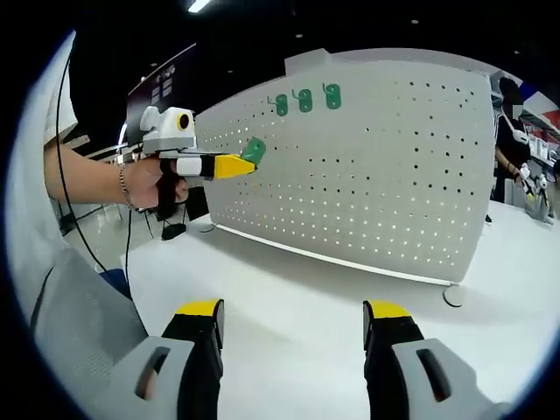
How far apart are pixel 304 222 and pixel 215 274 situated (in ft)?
0.723

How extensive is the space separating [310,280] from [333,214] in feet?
0.426

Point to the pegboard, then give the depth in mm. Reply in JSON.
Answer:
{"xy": [385, 175], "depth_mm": 257}

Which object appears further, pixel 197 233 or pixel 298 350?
pixel 197 233

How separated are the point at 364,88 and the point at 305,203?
23.8 cm

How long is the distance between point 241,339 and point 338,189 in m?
0.288

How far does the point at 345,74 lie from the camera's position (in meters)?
0.224

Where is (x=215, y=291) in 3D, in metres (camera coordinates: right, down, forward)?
(-0.142, 0.145, 0.310)

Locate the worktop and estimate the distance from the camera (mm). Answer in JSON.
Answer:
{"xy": [289, 289], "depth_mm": 312}

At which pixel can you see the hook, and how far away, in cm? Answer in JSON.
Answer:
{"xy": [255, 150], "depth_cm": 21.0}

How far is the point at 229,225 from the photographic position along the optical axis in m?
0.544

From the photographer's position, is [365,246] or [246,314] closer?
[246,314]

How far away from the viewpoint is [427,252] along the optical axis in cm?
25.2

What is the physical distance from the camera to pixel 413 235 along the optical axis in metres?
0.260

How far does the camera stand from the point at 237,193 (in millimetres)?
470

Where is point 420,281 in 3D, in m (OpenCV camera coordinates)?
(0.245, 0.125, 0.272)

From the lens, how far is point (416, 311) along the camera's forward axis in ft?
0.699

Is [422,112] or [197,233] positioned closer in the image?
[422,112]

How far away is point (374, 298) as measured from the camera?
0.861 feet

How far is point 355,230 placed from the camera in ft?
1.055
